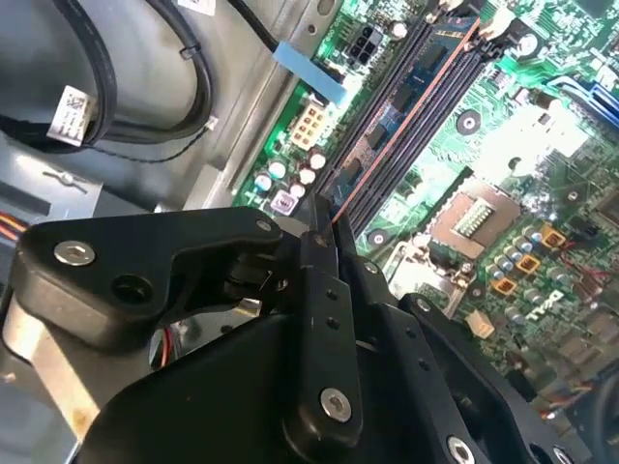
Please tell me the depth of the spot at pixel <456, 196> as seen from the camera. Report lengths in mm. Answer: It's about 202mm away.
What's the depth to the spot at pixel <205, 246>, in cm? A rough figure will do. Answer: The camera is 9cm from the spot at pixel <205, 246>.
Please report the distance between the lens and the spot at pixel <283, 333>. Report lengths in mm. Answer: The camera is 84mm from the spot at pixel <283, 333>.
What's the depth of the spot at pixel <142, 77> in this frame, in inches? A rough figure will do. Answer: It's 7in away.
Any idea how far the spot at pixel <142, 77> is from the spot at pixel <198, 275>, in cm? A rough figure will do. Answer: 14cm or so.
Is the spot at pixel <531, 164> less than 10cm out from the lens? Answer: No
